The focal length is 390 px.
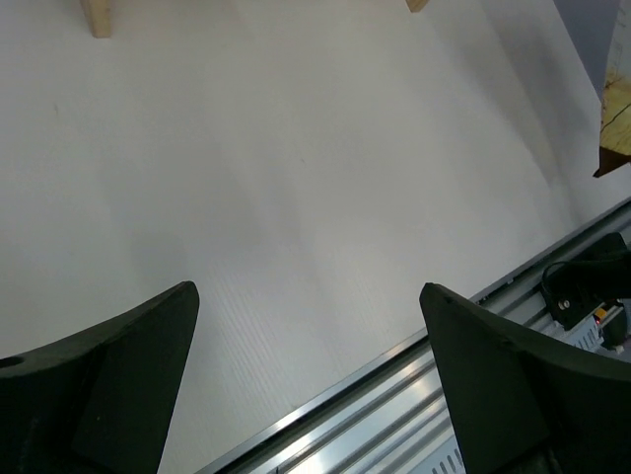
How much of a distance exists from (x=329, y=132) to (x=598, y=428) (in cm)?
38.8

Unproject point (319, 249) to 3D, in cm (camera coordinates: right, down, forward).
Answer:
(0.3, 0.9, 38.5)

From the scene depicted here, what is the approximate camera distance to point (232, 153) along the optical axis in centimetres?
36.8

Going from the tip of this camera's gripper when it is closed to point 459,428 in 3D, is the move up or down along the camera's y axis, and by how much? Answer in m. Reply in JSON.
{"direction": "down", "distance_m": 0.036}

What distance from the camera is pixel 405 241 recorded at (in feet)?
1.40

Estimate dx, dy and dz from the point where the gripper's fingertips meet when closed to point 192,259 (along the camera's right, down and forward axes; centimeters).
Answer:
(-10.6, -0.3, 18.6)

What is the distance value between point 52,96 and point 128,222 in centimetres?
12.2

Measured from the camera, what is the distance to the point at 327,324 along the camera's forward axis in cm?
37.2

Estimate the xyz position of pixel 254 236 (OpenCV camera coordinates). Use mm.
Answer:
(-58, -4, 361)

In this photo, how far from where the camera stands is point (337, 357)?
37.0 centimetres

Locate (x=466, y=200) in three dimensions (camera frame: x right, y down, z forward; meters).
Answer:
(0.186, -0.049, 0.476)

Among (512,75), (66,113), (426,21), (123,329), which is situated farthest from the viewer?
(512,75)

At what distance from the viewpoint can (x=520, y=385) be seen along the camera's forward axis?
0.262 ft

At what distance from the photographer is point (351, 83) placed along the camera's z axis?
0.44 metres

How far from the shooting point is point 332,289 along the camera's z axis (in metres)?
0.38

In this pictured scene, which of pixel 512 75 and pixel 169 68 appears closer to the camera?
pixel 169 68

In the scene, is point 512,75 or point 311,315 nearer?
point 311,315

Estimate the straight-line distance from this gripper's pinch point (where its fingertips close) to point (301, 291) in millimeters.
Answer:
222

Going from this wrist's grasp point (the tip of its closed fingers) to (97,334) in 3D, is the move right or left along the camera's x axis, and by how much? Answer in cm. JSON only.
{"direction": "left", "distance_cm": 5.0}

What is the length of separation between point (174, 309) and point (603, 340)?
60.8 centimetres

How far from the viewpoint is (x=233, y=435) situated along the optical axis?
1.050ft

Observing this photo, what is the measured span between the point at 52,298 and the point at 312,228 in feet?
0.74

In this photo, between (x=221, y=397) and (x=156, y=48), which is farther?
(x=156, y=48)

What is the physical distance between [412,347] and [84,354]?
371 millimetres

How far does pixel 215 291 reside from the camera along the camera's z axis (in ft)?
1.11

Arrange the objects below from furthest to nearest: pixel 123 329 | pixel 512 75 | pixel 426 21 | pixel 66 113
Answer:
pixel 512 75, pixel 426 21, pixel 66 113, pixel 123 329

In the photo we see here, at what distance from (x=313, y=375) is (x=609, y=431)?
318 mm
